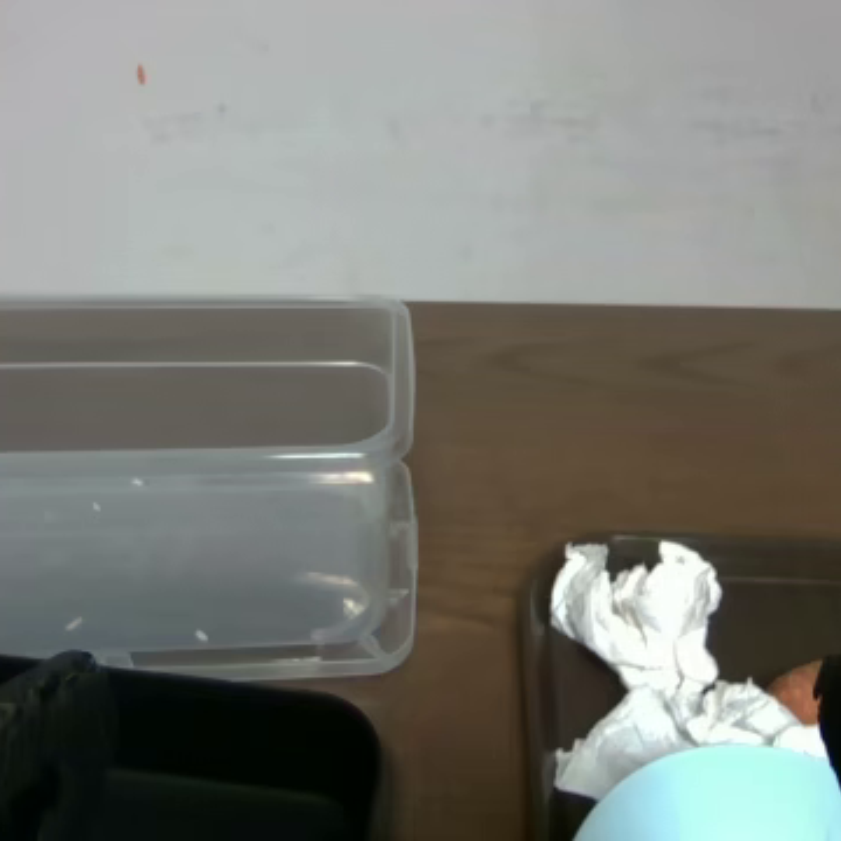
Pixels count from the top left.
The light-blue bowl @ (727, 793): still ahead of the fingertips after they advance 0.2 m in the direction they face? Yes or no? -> No
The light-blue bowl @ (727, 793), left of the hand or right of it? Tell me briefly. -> Aligning the TCP with the light-blue bowl @ (727, 793) requires a shift to the right.
